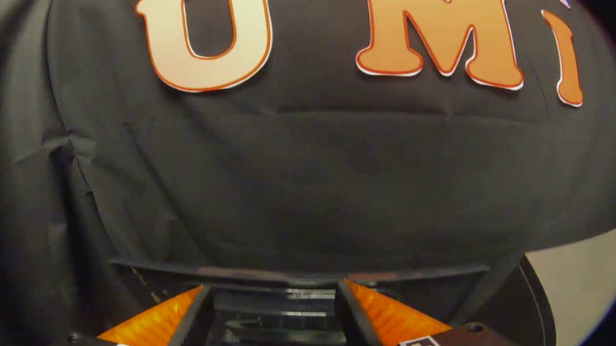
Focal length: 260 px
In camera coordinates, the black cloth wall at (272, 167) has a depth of 21.3 inches.
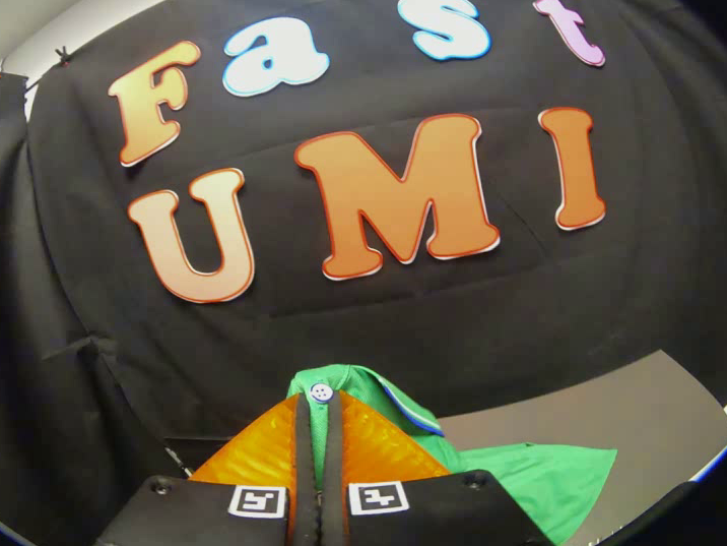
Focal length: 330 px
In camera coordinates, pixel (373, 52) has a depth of 21.7 inches.
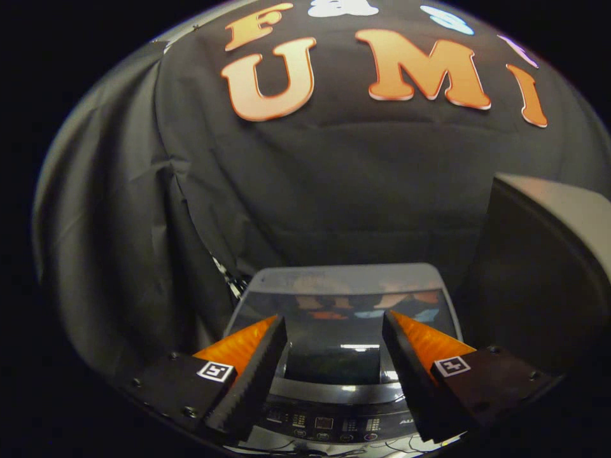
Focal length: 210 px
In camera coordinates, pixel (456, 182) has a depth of 19.2 inches.
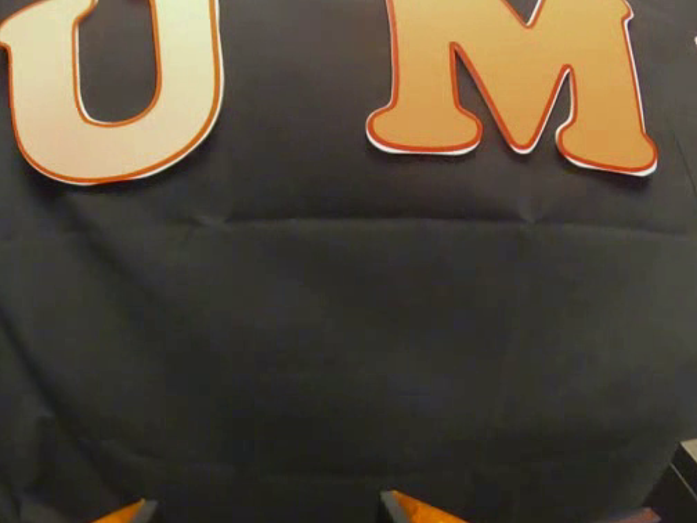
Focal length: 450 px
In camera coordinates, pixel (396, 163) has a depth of 18.5 inches.
